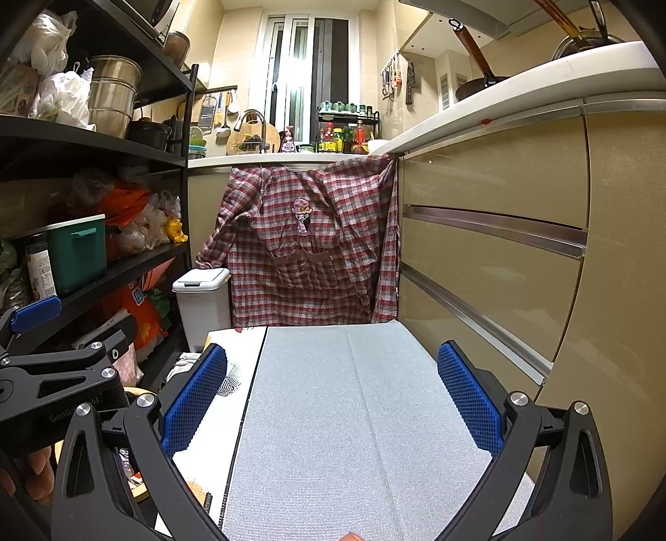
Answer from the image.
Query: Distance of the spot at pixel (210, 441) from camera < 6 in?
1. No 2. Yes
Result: 1. No
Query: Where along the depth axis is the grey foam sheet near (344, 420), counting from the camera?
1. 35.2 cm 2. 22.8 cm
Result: 1. 35.2 cm
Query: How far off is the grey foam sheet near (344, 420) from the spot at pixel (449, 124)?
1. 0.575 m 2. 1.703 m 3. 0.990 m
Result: 1. 0.575 m
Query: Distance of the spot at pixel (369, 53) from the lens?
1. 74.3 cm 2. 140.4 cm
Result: 2. 140.4 cm
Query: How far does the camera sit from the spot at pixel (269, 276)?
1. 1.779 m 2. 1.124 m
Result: 2. 1.124 m
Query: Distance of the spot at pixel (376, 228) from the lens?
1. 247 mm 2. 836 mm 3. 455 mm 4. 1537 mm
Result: 2. 836 mm
